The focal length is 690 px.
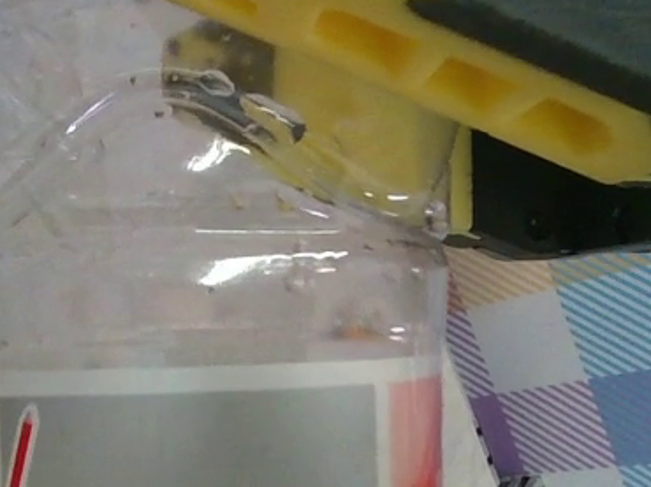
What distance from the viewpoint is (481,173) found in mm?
133

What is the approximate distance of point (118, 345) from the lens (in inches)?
2.80

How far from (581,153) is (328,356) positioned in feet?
0.12

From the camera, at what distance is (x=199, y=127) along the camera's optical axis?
0.08 metres

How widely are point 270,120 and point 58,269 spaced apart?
0.03 meters

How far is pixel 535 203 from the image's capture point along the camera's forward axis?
0.444 ft

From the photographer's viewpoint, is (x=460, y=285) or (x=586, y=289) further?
(x=460, y=285)

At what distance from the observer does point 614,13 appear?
0.186ft

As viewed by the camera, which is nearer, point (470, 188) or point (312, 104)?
point (312, 104)

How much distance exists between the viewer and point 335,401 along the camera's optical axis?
0.07 metres

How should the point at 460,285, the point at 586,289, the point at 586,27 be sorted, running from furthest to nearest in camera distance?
the point at 460,285, the point at 586,289, the point at 586,27

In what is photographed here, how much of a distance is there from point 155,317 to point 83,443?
0.048 feet

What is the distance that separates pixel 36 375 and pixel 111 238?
0.64 inches

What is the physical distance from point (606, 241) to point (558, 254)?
0.01 metres

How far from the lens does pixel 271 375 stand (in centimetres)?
7.1

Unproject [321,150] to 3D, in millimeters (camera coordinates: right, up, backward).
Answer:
(0, 10, -79)

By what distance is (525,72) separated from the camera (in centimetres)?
6.5

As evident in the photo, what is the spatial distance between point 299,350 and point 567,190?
0.08 m

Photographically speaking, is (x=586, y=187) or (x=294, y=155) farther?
(x=586, y=187)

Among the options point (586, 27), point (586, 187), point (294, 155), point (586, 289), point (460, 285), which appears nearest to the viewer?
point (586, 27)

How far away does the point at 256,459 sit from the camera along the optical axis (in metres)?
0.07

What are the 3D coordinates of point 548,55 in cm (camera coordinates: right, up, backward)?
(1.9, 1.6, -6.0)

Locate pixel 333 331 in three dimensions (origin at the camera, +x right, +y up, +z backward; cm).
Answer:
(0.1, -1.0, -7.5)
